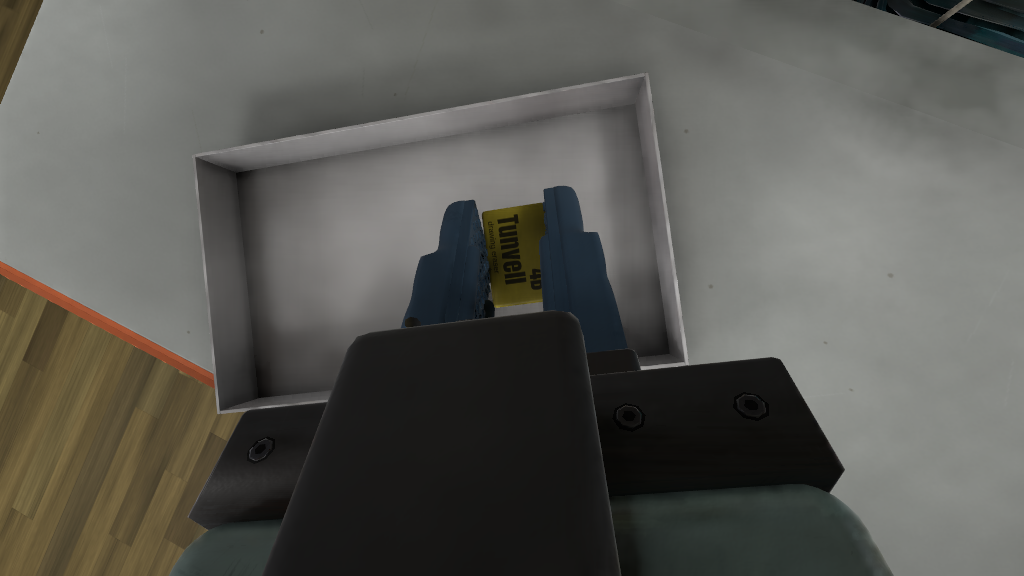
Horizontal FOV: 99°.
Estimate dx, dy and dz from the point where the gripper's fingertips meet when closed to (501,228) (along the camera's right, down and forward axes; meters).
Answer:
(-0.005, 0.000, 0.000)

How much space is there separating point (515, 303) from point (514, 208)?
34 mm

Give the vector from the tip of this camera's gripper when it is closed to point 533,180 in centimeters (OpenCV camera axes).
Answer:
(0.9, -2.8, 4.6)

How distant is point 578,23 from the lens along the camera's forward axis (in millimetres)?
204

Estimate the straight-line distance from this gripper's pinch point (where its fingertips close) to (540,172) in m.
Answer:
0.057

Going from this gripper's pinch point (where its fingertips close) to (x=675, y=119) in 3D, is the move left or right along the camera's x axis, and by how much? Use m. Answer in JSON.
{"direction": "right", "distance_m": 0.072}

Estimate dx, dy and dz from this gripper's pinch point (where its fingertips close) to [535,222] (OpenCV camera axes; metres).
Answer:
(0.007, -0.002, -0.001)

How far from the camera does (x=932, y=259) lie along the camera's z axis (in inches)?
7.23

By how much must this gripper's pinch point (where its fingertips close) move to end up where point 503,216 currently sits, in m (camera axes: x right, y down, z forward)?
(-0.004, -0.004, 0.000)

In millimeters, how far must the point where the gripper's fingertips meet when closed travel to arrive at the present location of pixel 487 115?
65

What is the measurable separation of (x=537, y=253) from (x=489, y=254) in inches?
0.67

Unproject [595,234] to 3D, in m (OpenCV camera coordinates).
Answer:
(0.023, -0.015, 0.121)

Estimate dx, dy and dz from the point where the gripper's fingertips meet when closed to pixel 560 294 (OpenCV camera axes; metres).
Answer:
(0.010, 0.023, -0.051)

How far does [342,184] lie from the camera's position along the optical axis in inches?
8.44

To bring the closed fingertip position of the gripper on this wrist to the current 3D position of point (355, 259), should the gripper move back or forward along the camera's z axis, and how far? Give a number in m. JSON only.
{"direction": "forward", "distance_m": 0.056}

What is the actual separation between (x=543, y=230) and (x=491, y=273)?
0.024 metres

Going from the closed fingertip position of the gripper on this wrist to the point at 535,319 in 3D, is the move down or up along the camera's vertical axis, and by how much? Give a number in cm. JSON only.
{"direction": "down", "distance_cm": 2.5}

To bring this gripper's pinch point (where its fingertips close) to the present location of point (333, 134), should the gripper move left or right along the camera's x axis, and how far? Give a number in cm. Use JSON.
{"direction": "left", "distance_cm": 7.9}

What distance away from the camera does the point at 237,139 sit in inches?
8.79

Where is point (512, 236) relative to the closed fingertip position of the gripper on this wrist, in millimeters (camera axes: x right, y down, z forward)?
(-1, 3, 0)
